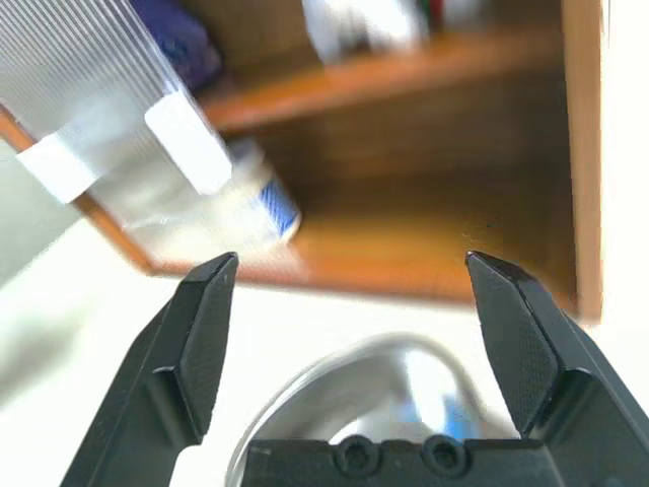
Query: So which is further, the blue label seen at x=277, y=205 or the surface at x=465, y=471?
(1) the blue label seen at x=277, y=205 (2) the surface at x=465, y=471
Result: 1
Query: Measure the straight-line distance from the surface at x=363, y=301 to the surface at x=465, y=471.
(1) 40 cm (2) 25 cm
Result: 2
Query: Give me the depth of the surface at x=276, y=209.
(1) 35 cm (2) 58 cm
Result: 1
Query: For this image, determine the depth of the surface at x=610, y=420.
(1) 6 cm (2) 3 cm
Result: 1
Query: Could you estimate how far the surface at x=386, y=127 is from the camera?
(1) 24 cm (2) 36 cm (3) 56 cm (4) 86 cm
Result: 2
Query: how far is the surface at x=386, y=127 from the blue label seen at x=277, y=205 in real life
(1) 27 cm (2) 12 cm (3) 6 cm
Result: 2
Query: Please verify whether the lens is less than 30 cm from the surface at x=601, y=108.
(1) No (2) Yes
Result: 2
